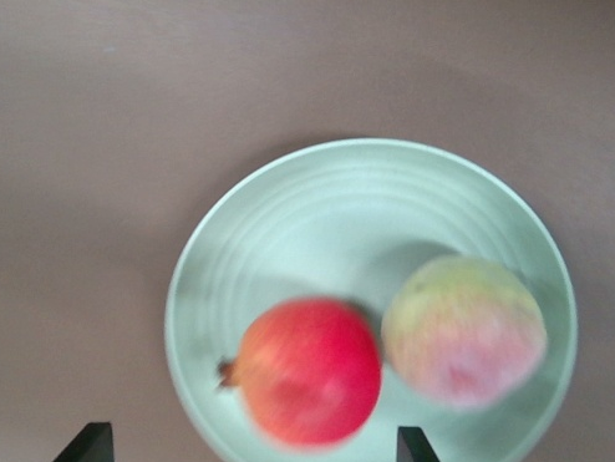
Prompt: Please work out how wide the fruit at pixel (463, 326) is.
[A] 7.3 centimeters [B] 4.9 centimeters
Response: [A] 7.3 centimeters

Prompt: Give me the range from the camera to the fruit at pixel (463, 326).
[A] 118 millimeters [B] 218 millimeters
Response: [B] 218 millimeters

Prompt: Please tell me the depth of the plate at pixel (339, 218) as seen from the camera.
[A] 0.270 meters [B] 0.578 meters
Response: [A] 0.270 meters

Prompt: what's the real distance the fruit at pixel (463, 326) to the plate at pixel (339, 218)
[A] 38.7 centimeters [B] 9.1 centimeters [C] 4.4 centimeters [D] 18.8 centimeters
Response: [B] 9.1 centimeters

